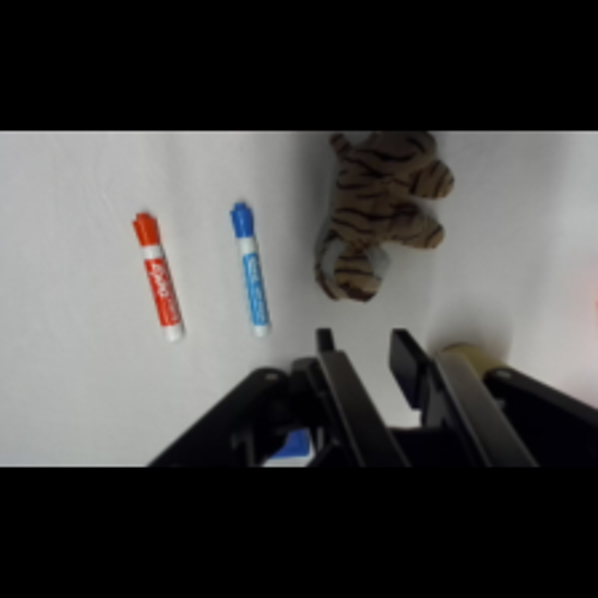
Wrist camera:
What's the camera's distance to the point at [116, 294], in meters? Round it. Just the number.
0.32
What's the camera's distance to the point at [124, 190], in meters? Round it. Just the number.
0.30
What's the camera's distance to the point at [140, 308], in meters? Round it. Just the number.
0.33
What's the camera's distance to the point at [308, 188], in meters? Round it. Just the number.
0.29
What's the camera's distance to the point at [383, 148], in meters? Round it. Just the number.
0.22
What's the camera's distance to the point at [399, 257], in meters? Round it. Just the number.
0.30
